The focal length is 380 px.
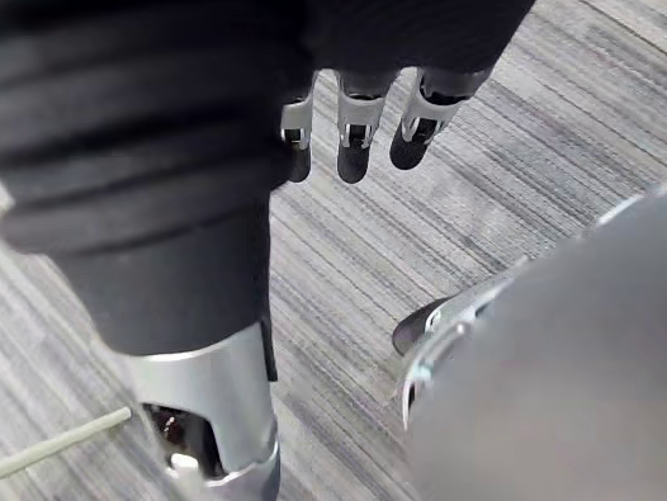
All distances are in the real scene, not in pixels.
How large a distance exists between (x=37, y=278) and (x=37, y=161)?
3.104ft

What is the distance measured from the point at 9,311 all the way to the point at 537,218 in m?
1.042

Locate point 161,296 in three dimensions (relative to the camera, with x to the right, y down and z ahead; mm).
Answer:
(-25, 7, 53)

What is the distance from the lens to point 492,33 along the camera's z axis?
0.278 ft

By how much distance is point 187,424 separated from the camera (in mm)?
63

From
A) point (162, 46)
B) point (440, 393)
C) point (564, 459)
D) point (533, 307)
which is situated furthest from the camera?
point (440, 393)

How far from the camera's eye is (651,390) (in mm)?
64

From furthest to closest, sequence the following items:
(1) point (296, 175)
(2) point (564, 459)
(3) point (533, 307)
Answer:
1. (1) point (296, 175)
2. (3) point (533, 307)
3. (2) point (564, 459)

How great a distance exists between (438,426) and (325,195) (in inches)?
21.52

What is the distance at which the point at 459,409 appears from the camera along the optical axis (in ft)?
0.397

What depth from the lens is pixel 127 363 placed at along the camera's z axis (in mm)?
58

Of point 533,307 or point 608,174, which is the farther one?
point 608,174

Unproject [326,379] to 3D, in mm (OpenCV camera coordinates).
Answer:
(-13, 214, 624)

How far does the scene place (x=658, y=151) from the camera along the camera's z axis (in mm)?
560

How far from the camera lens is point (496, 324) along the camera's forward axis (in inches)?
4.83

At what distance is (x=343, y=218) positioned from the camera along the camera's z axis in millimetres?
644

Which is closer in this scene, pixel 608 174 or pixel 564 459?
pixel 564 459

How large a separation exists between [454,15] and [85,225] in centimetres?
7.1

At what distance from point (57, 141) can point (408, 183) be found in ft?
2.000

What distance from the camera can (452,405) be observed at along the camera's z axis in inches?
4.97

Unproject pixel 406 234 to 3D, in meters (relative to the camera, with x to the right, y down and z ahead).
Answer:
(0.113, -0.026, 0.621)

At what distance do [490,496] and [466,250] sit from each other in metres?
0.520

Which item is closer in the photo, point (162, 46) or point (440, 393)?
point (162, 46)
